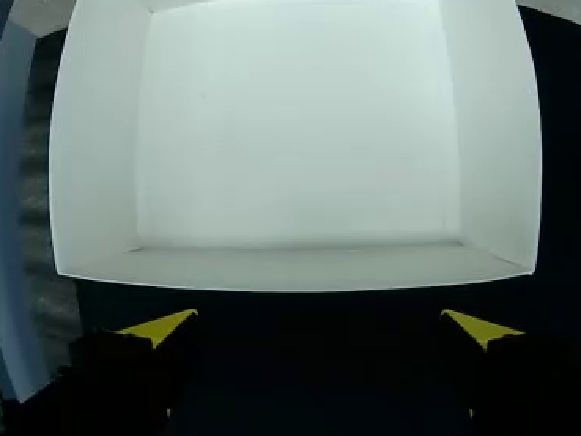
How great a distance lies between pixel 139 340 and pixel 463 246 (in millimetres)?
317

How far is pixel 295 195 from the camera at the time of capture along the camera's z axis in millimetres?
345

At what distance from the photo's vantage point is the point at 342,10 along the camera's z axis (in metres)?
0.32

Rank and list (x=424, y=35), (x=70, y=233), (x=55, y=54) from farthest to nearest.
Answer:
1. (x=55, y=54)
2. (x=424, y=35)
3. (x=70, y=233)

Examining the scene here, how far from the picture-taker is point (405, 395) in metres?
0.36

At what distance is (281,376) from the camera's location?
366mm

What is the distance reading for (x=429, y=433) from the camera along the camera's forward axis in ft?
1.17

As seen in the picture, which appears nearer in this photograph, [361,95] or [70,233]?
[70,233]

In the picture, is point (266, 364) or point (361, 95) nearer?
point (361, 95)

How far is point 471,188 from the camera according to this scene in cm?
30.0

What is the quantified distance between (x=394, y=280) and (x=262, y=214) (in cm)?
17.5

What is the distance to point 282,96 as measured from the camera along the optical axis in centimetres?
33.8

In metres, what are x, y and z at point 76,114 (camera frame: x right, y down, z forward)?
(-0.196, -0.088, 0.245)

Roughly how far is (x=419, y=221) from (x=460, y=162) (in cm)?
7.9

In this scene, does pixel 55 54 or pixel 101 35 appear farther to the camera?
pixel 55 54

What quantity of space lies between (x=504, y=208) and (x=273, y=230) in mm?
227

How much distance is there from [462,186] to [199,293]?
316mm

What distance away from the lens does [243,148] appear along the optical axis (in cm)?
34.6

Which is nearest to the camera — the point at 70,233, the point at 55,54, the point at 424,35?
the point at 70,233

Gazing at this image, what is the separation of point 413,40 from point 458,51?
0.182 ft

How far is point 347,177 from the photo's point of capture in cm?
33.9

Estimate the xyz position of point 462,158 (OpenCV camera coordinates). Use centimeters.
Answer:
(18.3, -6.2, 31.8)

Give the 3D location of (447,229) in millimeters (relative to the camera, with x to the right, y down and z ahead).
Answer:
(170, 14, 333)
